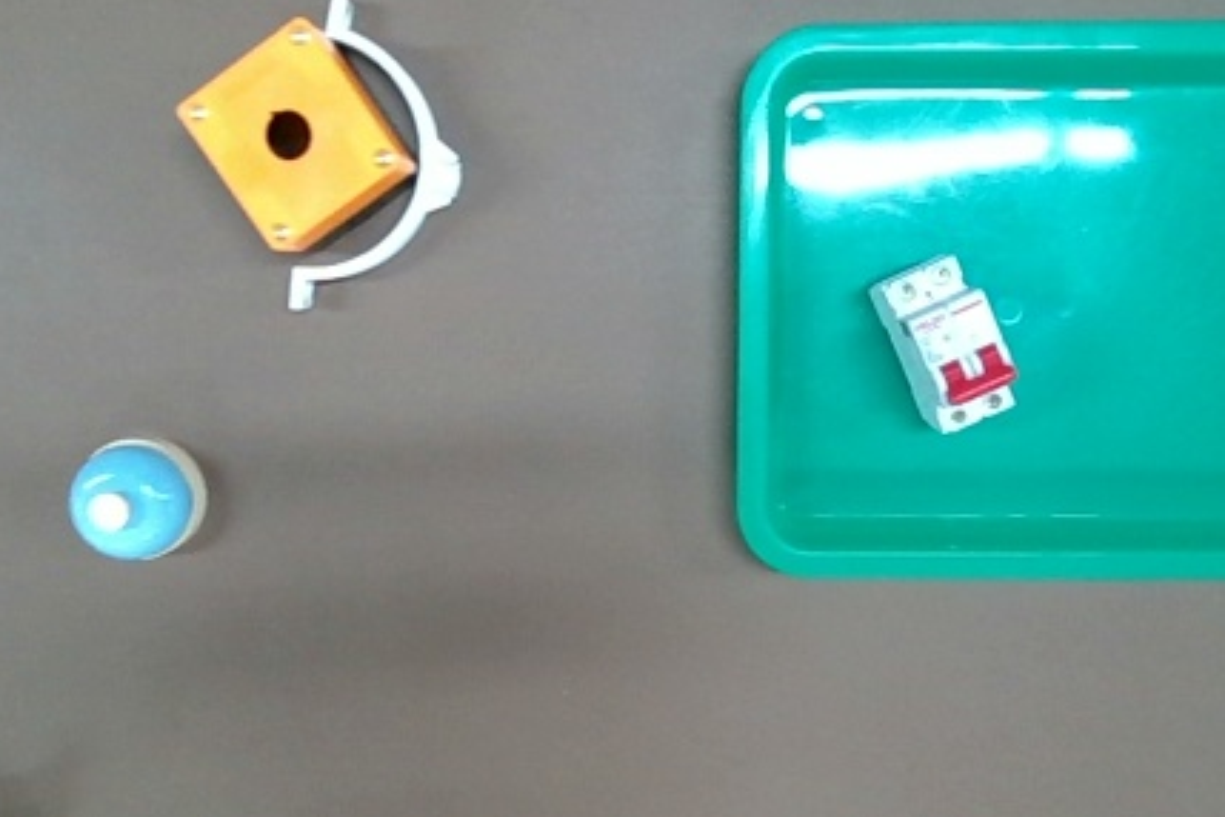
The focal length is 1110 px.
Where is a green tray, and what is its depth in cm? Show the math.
Location: (1066, 41)
Edges: (1099, 21), (1099, 578)
Size in the image = 578 - 21 = 557 px
Actual size ~ 26.6 cm
Distance from the camera = focal length * actual size / size in the image = 1110 * 26.6 / 557 = 53.0 cm
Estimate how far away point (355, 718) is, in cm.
59.9
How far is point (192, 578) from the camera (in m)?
0.59
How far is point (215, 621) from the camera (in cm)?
59.3
